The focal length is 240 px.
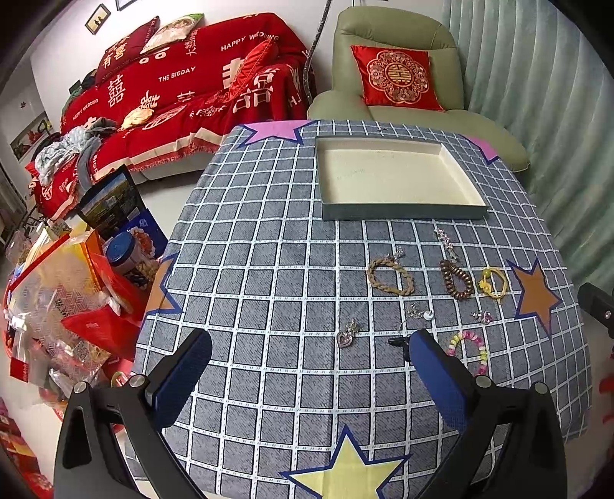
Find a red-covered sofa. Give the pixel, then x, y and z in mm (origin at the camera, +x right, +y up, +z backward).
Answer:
[184,91], at (-842, 1148, -1115)

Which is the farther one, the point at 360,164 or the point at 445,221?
the point at 360,164

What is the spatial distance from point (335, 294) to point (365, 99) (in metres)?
1.05

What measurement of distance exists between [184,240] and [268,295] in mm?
174

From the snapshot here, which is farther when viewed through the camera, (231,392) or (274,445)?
(231,392)

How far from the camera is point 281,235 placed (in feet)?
1.09

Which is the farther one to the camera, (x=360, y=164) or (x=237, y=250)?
(x=360, y=164)

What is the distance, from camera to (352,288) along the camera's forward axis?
11.06 inches

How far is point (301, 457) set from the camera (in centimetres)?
18.0

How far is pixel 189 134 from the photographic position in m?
0.91

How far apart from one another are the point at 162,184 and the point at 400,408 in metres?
1.61

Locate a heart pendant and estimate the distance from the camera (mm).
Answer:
[344,338], 249 mm

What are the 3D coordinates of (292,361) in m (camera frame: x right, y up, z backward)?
(-0.019, -0.106, -0.239)

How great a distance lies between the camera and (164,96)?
1113 mm

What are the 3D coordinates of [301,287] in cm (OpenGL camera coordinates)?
(-1.0, -3.0, -28.7)

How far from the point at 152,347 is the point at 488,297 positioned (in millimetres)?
455

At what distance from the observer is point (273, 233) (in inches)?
13.14

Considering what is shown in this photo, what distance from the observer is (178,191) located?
1.19m

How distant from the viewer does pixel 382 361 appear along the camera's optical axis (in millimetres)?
232
